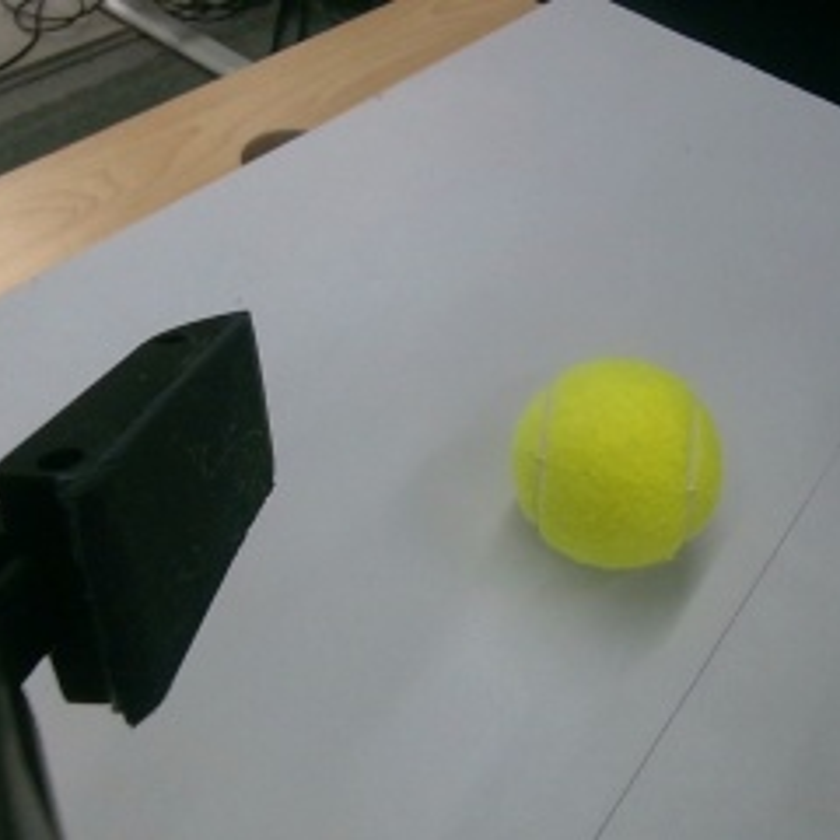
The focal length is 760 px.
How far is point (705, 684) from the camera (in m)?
0.237
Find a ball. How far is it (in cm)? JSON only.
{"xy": [617, 463], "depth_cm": 21.3}
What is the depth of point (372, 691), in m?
0.223
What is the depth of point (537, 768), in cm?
21.5
